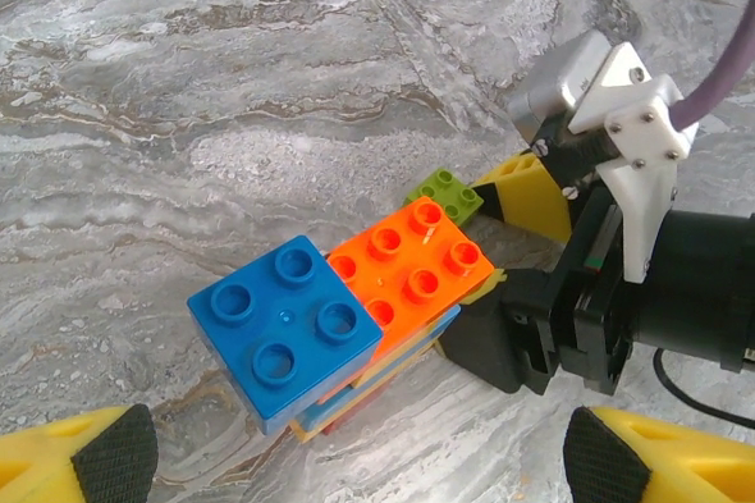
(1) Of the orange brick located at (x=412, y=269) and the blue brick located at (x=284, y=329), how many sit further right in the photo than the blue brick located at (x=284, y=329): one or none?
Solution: One.
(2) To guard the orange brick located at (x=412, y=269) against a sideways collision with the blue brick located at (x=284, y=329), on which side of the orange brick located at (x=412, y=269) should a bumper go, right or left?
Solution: Left.
